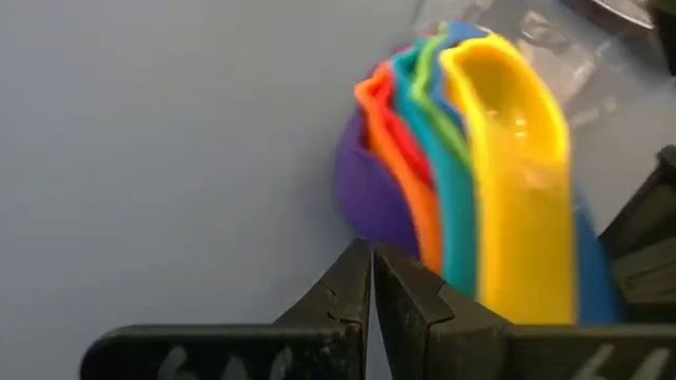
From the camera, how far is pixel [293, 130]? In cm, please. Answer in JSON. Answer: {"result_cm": 18.6}
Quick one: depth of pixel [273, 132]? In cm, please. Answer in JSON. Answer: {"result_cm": 18.1}
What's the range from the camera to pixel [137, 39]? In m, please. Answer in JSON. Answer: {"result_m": 0.181}
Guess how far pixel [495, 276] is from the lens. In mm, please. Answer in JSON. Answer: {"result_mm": 100}
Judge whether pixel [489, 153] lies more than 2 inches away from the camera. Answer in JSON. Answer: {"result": true}
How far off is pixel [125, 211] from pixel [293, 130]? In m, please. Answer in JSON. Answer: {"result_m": 0.088}
